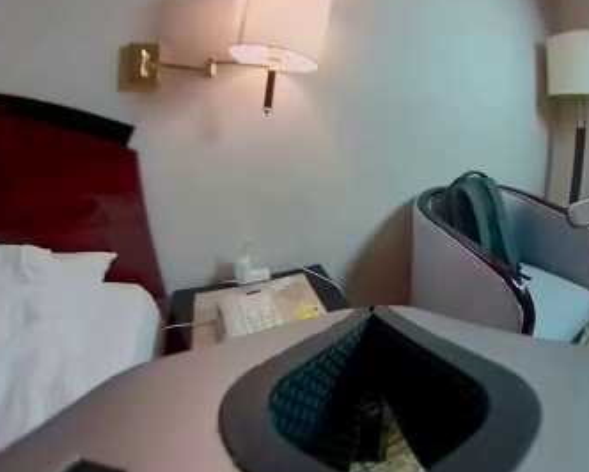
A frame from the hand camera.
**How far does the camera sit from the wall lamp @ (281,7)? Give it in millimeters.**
around 488 mm

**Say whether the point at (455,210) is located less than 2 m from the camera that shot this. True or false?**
true

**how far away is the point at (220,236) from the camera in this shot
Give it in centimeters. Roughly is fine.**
around 91 cm

